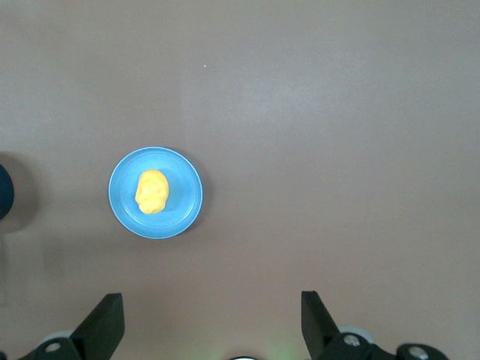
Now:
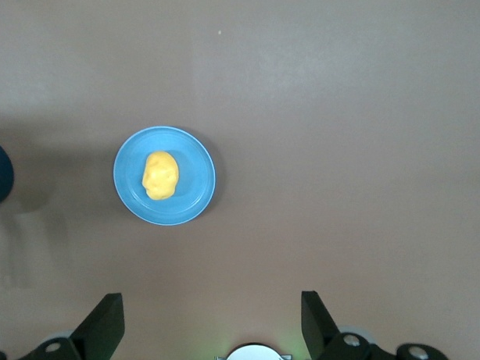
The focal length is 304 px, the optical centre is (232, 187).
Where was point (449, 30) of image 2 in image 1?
[400, 64]
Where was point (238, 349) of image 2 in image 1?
out of view
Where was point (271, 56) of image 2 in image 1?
[250, 85]
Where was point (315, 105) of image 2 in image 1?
[290, 127]
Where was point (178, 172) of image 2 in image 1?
[168, 188]
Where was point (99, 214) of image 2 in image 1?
[94, 229]
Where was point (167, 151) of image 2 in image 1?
[158, 170]
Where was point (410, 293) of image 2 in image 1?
[387, 300]
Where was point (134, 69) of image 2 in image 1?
[130, 97]
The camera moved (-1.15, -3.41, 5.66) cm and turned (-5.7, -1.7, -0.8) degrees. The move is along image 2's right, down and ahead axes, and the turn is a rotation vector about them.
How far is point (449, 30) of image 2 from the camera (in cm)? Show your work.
Same point in image 1: (400, 64)
Lens distortion: small
With the camera's turn undone = (400, 64) rotated by (5.7, 1.7, 0.8) degrees = (422, 27)
Disparity in x = 422 − 449 = -27 px
Pixels from centre = 422 − 232 = 190 px
Depth = (focal length × move right − pixels from centre × move ahead) ÷ disparity = (304 × (-1.15) − 190 × 5.66) ÷ (-27) = (-349.6 − 1075.4) ÷ (-27) = -1425 ÷ (-27) = 52.8 cm
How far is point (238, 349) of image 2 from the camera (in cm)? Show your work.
Same point in image 1: out of view, so can't triangulate
Depth ≈ 71.7 cm
